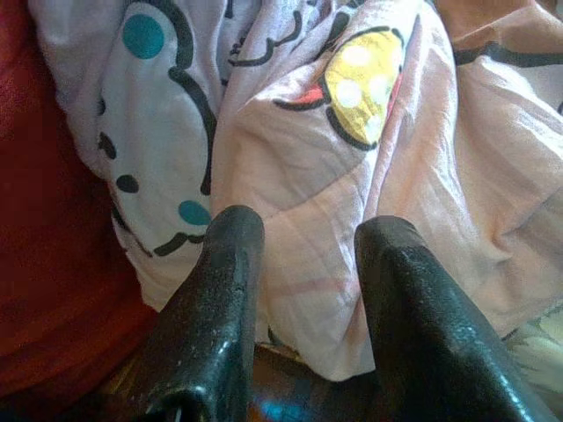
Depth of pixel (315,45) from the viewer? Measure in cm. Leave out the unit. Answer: 20.5
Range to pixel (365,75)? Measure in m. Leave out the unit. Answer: 0.174
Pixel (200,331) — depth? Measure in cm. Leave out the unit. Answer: 5.7
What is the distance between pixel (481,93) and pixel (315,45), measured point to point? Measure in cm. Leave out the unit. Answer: 11.3
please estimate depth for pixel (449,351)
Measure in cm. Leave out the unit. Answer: 5.6
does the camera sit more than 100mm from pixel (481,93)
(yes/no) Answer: Yes
